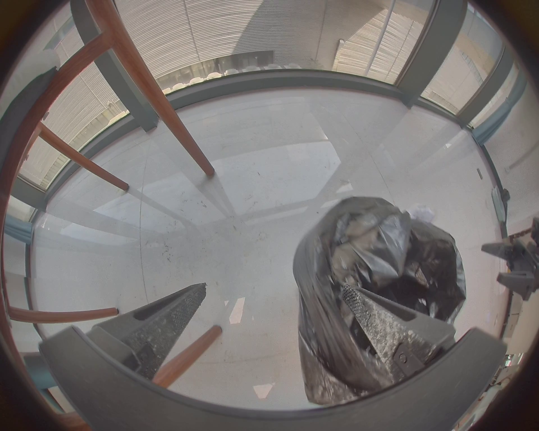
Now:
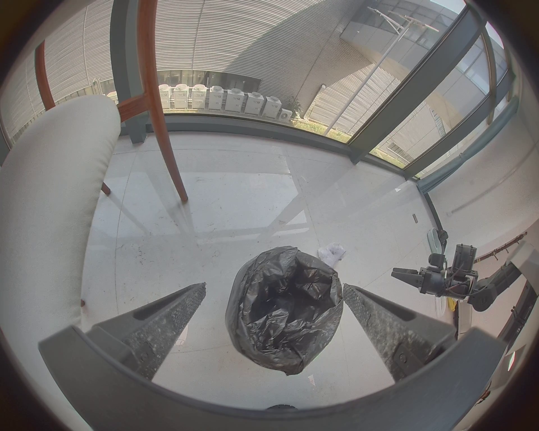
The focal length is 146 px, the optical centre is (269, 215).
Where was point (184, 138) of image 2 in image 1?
[200, 108]
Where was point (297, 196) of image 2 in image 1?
[356, 148]
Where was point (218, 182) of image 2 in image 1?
[250, 144]
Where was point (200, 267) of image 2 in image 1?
[241, 256]
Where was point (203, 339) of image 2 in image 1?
[253, 348]
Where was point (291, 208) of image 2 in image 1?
[352, 163]
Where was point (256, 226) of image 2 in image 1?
[310, 191]
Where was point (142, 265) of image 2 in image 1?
[171, 262]
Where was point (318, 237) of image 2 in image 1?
[392, 199]
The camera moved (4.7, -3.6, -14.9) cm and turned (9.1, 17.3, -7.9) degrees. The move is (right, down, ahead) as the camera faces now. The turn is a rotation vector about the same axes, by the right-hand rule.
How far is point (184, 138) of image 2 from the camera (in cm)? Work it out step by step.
Same point in image 1: (200, 108)
Lens distortion: too large to triangulate
Depth by eye ≈ 61.8 cm
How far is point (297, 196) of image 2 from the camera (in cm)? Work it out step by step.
Same point in image 1: (356, 148)
Lens distortion: too large to triangulate
Depth by eye ≈ 70.7 cm
